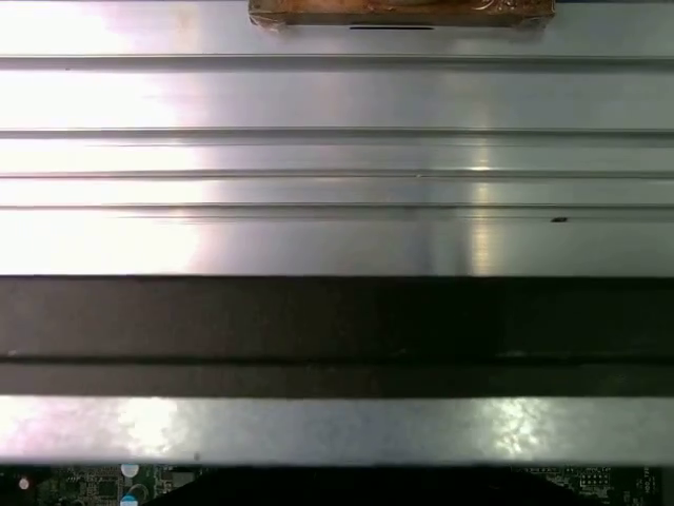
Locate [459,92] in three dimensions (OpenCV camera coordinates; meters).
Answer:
(0.066, -0.087, 0.219)

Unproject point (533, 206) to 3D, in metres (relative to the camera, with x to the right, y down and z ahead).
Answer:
(0.108, -0.028, 0.226)

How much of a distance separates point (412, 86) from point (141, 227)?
164mm

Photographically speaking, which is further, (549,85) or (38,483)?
(549,85)

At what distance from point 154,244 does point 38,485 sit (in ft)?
0.399

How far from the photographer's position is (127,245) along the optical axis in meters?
0.228

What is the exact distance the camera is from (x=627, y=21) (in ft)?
0.717

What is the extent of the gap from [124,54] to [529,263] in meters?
0.244

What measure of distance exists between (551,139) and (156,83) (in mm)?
211

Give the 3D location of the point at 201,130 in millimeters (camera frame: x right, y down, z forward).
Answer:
(-69, -66, 217)

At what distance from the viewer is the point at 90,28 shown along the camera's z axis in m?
0.218

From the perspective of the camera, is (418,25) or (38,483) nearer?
(38,483)

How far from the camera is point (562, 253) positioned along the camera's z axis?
0.748 feet

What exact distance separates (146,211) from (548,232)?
0.219 metres

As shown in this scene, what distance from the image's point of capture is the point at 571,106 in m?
0.219

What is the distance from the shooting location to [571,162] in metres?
0.221

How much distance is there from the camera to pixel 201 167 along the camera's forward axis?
220mm

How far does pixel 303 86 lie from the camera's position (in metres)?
0.219

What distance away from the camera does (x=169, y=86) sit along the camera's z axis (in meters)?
0.219

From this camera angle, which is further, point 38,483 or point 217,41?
point 217,41

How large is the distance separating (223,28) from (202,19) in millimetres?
12
